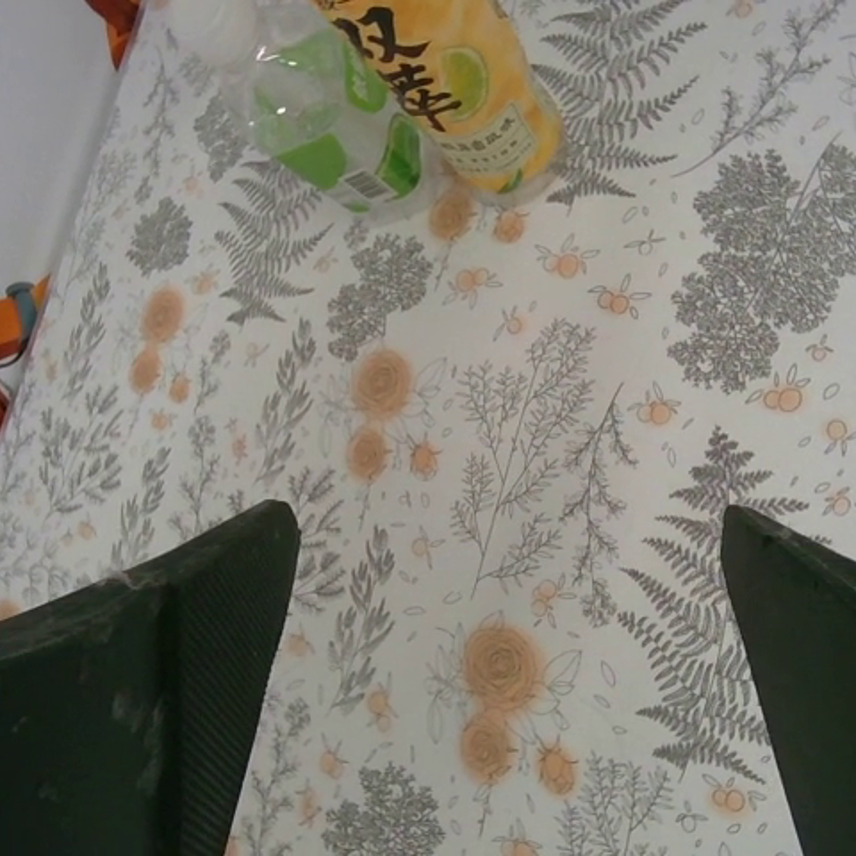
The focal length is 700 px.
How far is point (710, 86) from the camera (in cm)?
35.7
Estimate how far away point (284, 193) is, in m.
0.462
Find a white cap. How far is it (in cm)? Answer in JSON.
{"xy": [214, 31], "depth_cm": 28.2}
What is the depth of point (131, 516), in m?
0.481
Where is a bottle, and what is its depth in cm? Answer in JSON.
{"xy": [302, 93], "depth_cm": 31.9}
